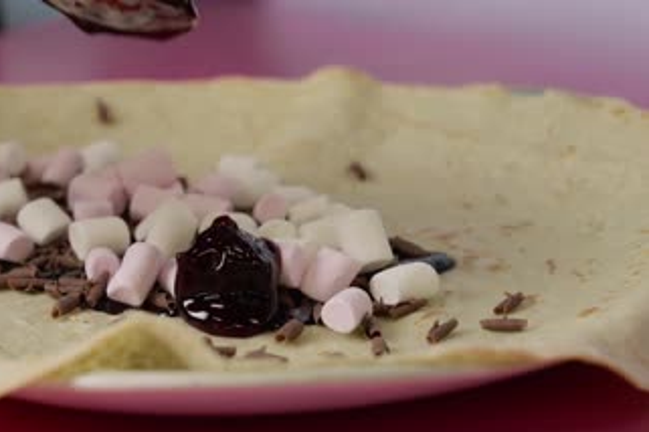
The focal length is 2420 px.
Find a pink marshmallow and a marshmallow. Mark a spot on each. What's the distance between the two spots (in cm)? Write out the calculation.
Pink marshmallow: pixel (1, 241), depth ≈ 56.9 cm
Marshmallow: pixel (405, 283), depth ≈ 52.3 cm
Difference in the image plane ≈ 9.1 cm
Depth difference = 56.9 − 52.3 = 4.6 cm
Distance = √(difference in the image plane² + depth difference²) = √(9.1² + 4.6²) = 10.2 cm
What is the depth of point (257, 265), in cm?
51.7
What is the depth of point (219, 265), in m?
0.52
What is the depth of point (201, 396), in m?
0.45
